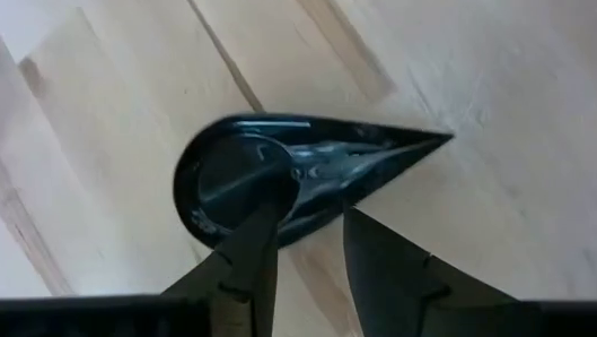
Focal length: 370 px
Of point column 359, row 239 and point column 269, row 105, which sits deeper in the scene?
Point column 269, row 105.

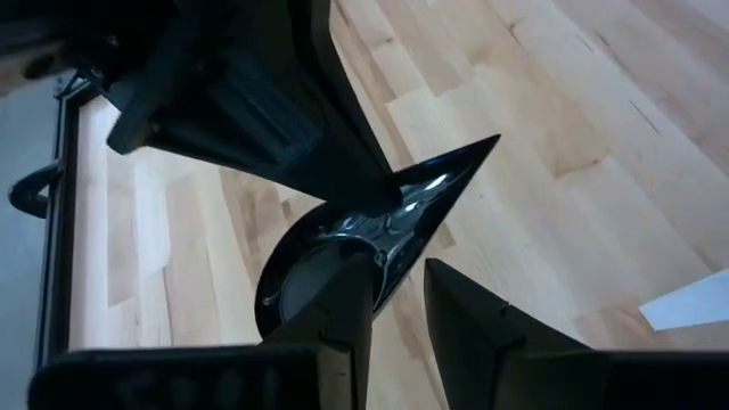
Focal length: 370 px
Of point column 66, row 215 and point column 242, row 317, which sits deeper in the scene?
Point column 66, row 215.

